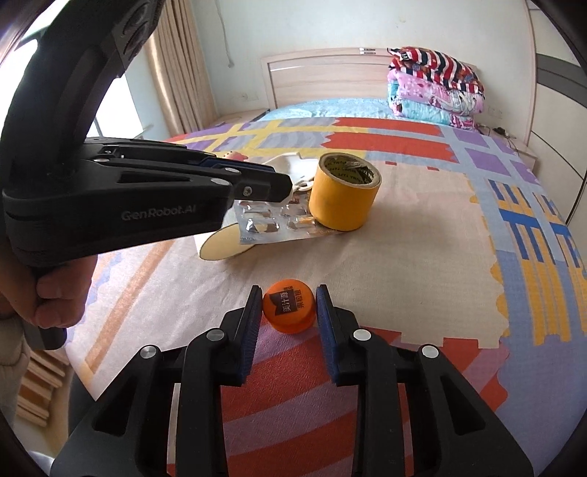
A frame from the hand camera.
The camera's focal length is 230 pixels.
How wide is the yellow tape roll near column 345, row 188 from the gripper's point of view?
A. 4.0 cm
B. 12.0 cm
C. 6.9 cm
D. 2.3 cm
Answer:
A. 4.0 cm
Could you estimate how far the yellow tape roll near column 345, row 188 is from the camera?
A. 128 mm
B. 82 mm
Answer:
A. 128 mm
